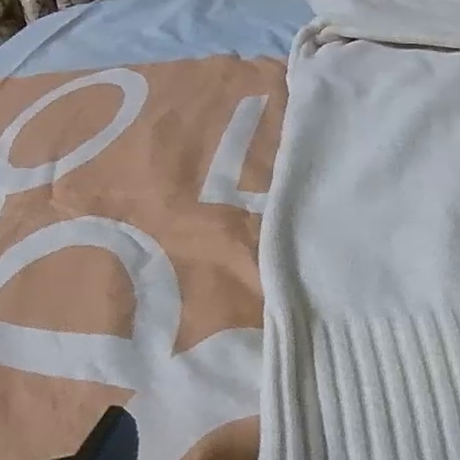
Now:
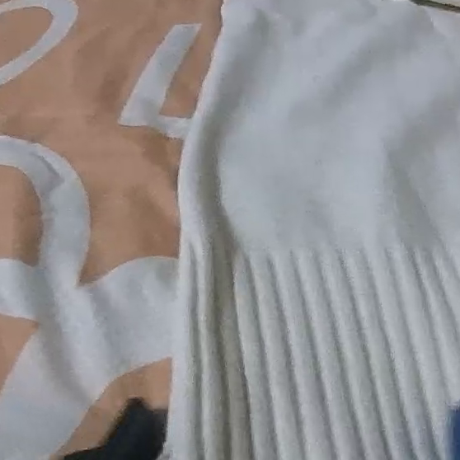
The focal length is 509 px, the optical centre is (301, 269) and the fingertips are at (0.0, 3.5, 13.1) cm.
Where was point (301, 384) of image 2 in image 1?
[374, 439]
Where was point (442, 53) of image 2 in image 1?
out of view
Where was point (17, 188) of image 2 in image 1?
[107, 266]
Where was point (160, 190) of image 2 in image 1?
[243, 266]
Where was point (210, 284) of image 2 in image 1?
[292, 351]
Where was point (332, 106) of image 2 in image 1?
[397, 171]
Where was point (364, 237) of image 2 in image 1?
[433, 299]
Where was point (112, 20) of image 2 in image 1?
[182, 95]
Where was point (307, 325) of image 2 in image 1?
[381, 385]
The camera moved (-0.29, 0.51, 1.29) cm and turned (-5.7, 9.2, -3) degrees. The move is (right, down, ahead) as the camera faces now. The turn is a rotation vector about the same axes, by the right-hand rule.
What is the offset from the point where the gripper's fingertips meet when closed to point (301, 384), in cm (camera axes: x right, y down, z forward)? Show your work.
Same point in image 1: (374, 439)
Lens distortion: too large to triangulate
Depth ≈ 12.6 cm
Right of the camera = (x - centre x) * depth / focal length = (301 - 301) * 12.6 / 509 = 0.0 cm
Down from the camera = (y - centre y) * depth / focal length = (384 - 269) * 12.6 / 509 = 2.8 cm
Offset = (right, down, depth) - fingertips = (0.0, 2.8, 12.6) - (0.0, 3.5, 13.1) = (0.0, -0.7, -0.5) cm
If I closed now, would that point be between the fingertips? yes
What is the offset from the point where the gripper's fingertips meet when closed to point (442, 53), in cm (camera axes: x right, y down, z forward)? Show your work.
Same point in image 1: out of view, so can't triangulate
Depth ≈ 25.7 cm
Right of the camera ≈ 7.8 cm
Down from the camera ≈ -12.0 cm
Offset = (right, down, depth) - fingertips = (7.8, -12.0, 25.7) - (0.0, 3.5, 13.1) = (7.8, -15.5, 12.6) cm
If I closed now, would that point be between the fingertips? no
